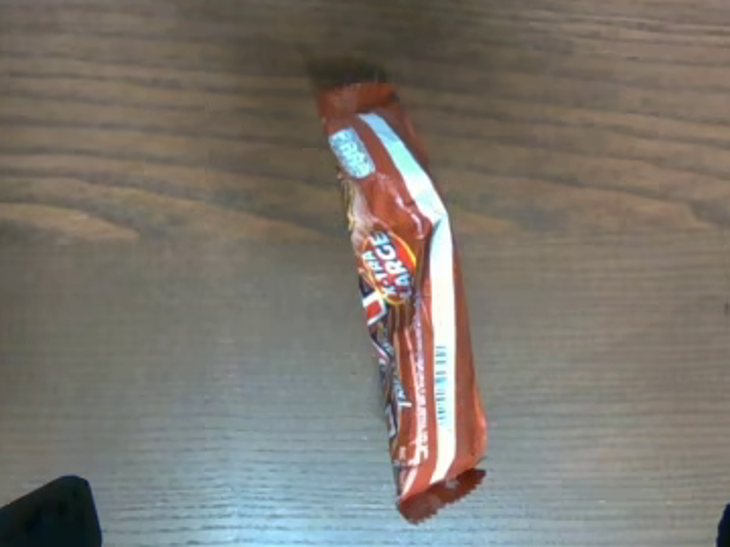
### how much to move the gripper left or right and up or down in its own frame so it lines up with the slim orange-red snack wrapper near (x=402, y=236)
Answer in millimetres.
1mm to the left / 23mm down

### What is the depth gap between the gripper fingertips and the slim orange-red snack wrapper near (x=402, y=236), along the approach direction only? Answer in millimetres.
169mm

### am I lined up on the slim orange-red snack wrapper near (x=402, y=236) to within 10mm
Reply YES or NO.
NO

